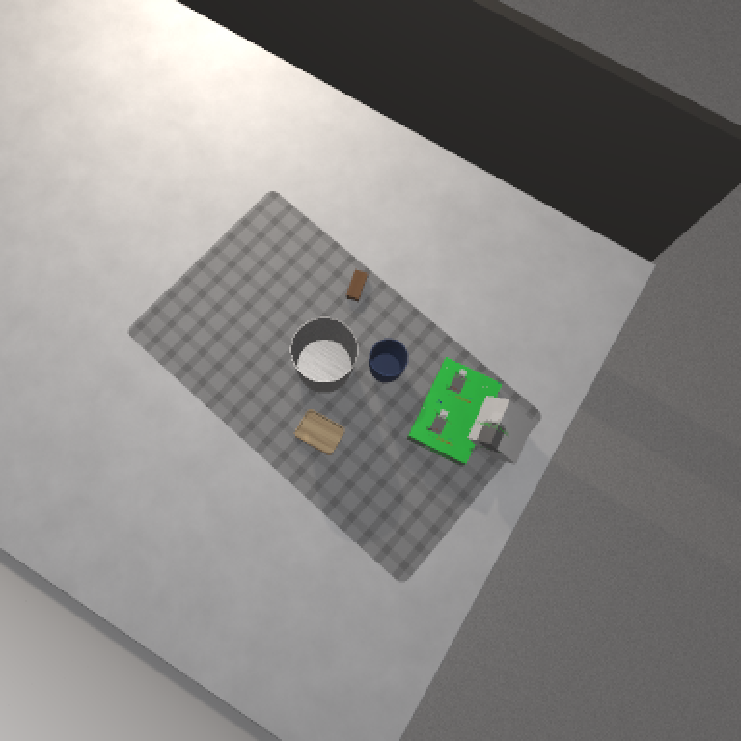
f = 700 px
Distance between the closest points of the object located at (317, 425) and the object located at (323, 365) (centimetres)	3
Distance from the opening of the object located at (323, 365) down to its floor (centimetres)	9
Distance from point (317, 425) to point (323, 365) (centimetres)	10
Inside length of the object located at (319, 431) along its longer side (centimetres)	6
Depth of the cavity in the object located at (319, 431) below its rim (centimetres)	1
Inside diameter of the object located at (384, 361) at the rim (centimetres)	6
